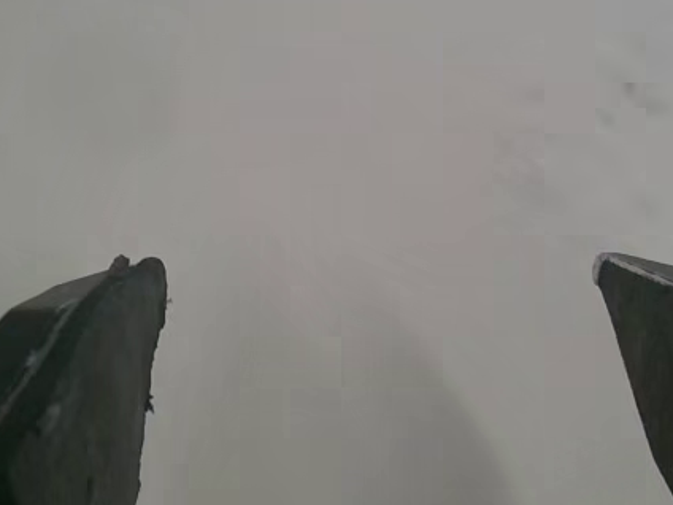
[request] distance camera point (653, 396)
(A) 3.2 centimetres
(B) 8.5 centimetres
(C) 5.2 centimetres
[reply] B
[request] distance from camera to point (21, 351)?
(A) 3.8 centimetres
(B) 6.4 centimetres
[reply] B
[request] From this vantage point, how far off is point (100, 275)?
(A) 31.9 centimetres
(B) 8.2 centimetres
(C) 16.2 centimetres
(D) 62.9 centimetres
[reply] B
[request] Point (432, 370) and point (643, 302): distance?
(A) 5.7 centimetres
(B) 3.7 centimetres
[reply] A
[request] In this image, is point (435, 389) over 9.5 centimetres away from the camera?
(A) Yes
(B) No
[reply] A
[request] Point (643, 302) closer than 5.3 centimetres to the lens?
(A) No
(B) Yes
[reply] A
